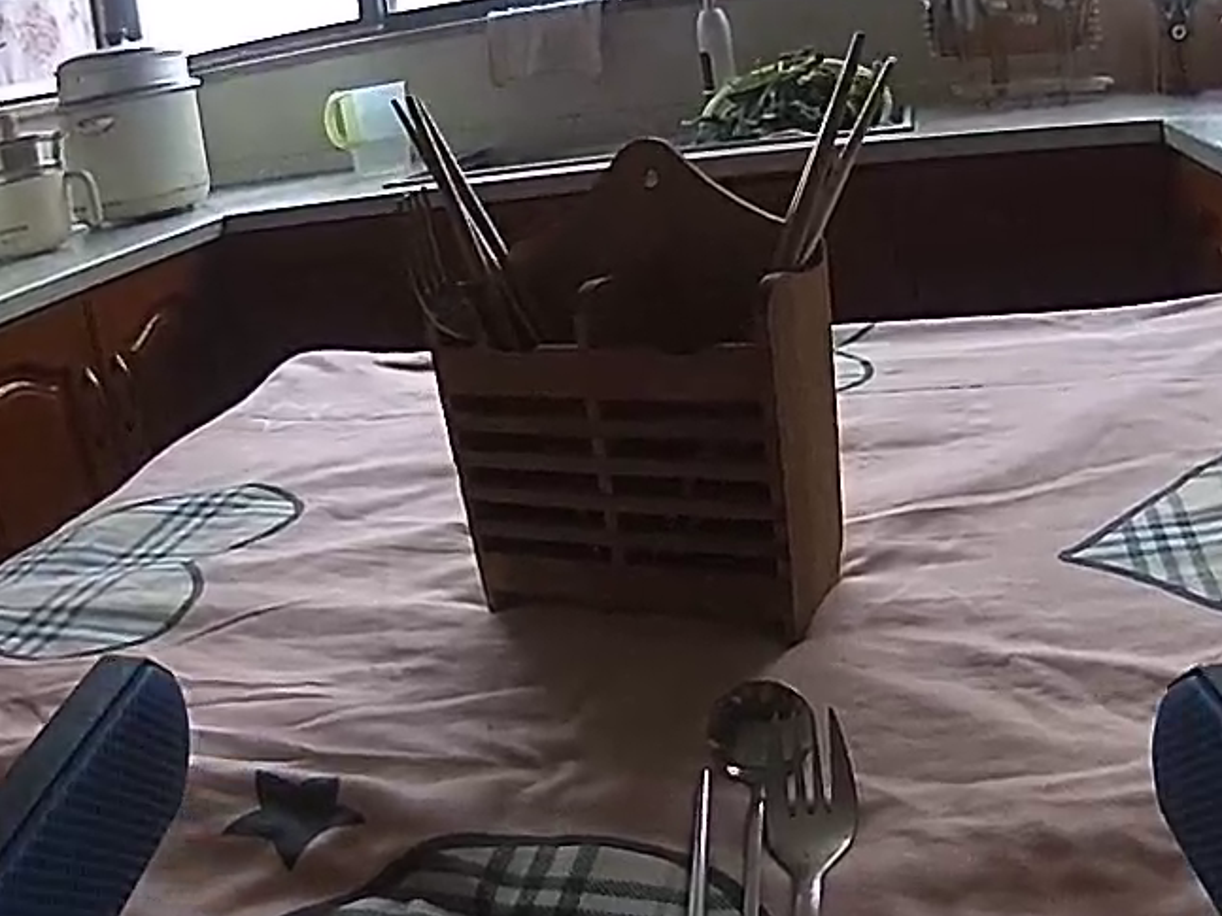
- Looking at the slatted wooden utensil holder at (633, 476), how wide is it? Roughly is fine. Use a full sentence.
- In reality, the slatted wooden utensil holder at (633, 476) is 156 mm wide.
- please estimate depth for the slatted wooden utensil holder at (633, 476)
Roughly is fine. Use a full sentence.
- The slatted wooden utensil holder at (633, 476) has a depth from the camera of 443 mm.
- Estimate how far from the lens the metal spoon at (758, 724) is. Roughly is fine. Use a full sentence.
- Looking through the camera, the metal spoon at (758, 724) is about 353 mm away.
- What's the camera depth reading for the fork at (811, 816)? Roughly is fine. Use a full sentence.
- From the lens, the fork at (811, 816) is about 318 mm away.
